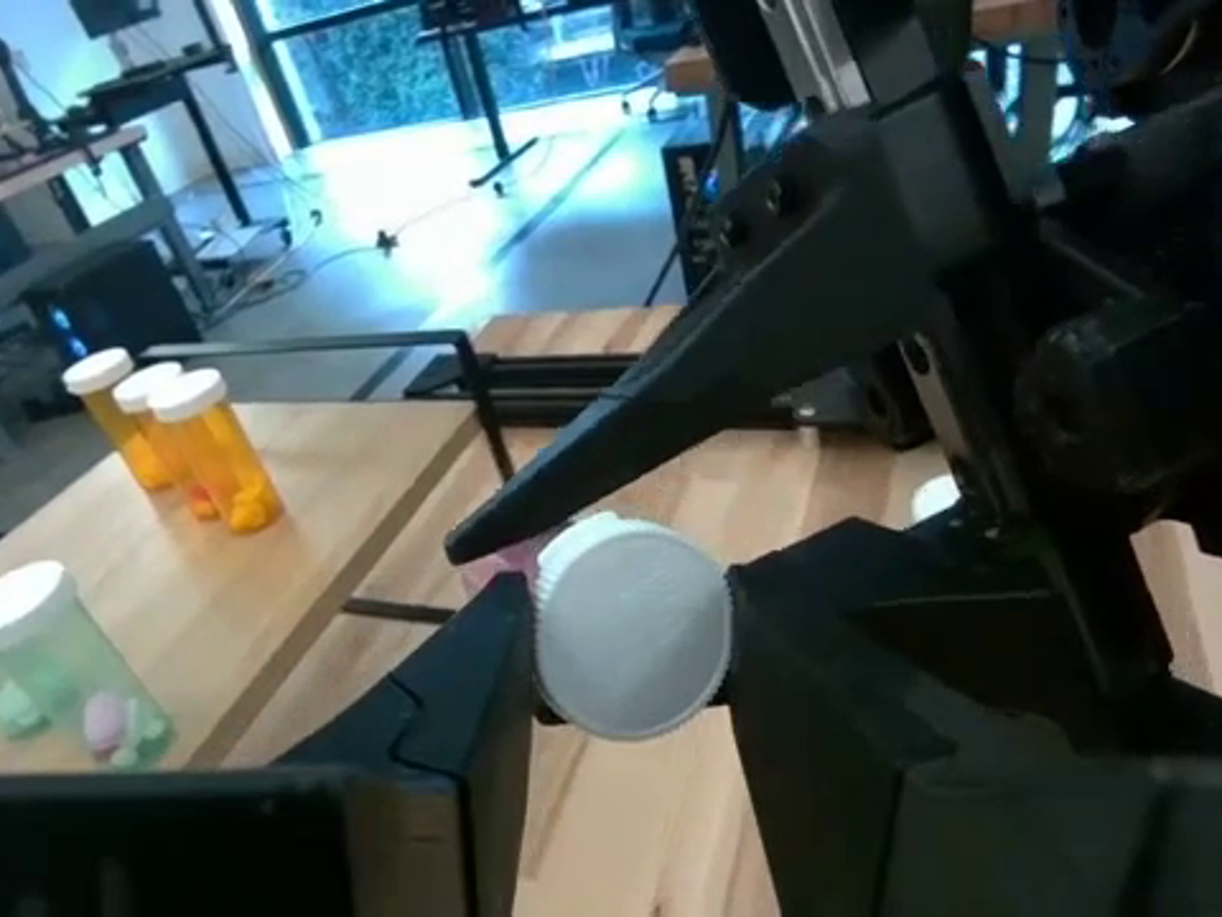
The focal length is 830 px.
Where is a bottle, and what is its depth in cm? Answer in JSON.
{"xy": [189, 406], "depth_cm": 29.2}
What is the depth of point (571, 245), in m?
3.17
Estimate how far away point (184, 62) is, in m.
3.70
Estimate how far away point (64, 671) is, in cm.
21.2
